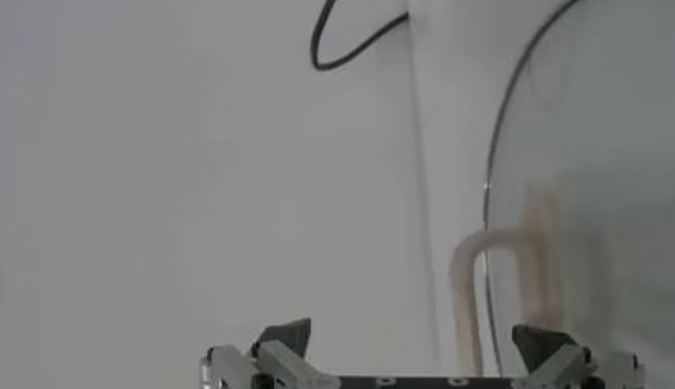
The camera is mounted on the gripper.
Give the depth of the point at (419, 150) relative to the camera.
56.5 centimetres.
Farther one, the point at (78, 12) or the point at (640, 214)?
The point at (78, 12).
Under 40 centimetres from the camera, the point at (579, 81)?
Yes.
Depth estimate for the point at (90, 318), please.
53.7 centimetres.
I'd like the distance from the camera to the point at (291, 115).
56.5 centimetres.
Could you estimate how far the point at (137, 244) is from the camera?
54.6 centimetres.
